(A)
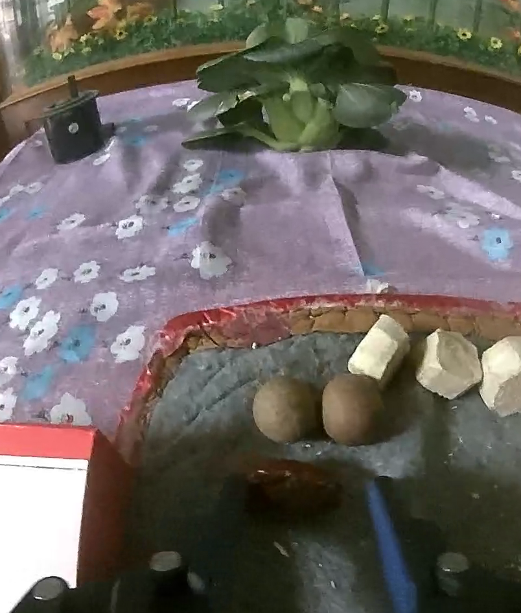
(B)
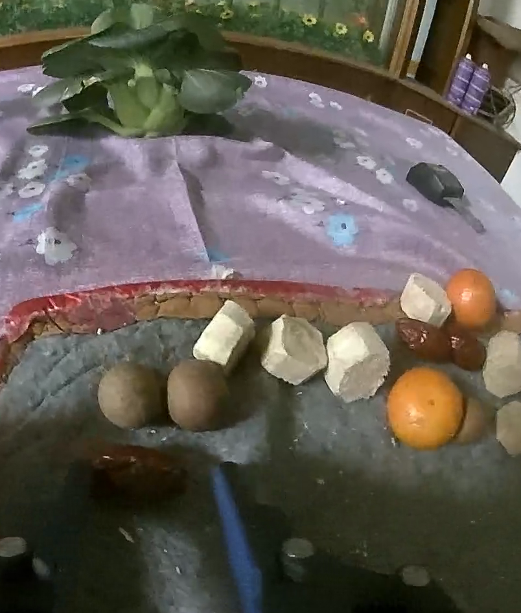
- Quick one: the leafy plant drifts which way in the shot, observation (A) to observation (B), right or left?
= left
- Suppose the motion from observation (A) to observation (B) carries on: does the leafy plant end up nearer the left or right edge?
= left
